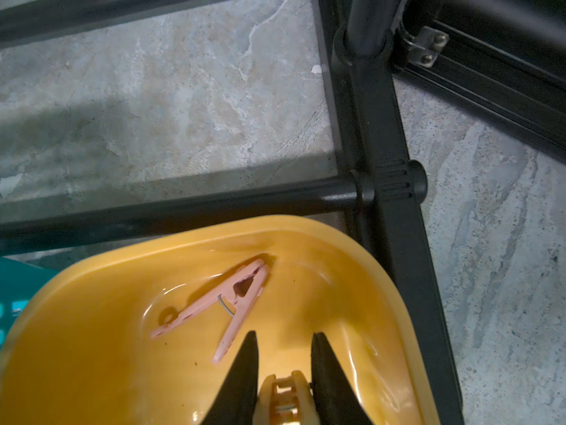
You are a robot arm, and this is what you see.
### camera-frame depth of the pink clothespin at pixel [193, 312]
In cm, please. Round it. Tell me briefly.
Somewhere near 14 cm.

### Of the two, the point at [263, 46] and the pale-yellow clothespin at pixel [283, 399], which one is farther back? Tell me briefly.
Looks like the point at [263, 46].

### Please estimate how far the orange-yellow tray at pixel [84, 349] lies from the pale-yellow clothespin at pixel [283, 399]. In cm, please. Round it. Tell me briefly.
approx 11 cm

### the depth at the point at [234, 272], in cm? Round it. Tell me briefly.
15 cm, roughly.

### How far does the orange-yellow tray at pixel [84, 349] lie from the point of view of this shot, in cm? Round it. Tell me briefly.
Depth: 12 cm.

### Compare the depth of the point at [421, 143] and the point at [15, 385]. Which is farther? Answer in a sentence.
It would be the point at [421, 143].

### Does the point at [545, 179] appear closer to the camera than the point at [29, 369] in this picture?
no

